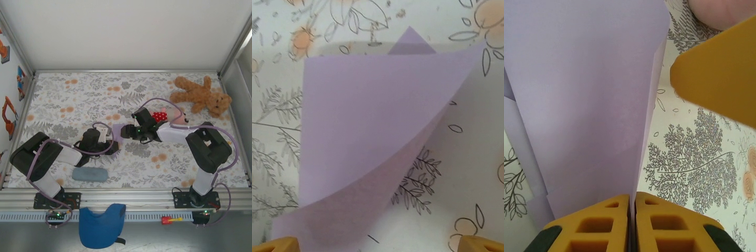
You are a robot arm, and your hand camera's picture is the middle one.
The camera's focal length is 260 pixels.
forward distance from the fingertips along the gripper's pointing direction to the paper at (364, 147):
4.9 cm.
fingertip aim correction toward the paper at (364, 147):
Left by 0.7 cm and up by 1.7 cm.
